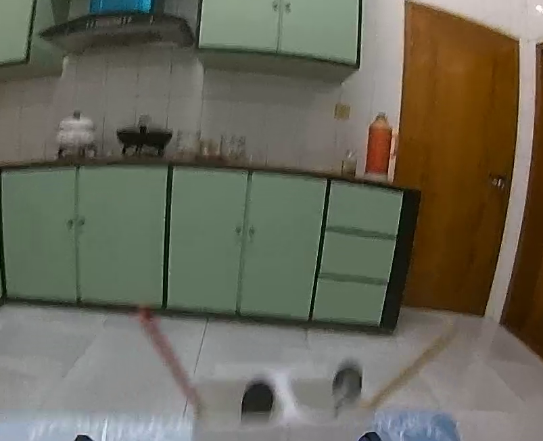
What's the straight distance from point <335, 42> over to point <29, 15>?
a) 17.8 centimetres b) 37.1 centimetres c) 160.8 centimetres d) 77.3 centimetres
c)
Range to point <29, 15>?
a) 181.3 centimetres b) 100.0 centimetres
a)
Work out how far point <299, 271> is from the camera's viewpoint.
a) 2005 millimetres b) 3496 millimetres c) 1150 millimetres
a)
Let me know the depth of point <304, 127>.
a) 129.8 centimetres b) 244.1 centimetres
b)
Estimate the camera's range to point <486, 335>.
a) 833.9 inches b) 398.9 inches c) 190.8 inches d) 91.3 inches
d)
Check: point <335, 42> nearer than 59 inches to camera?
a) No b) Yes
a)
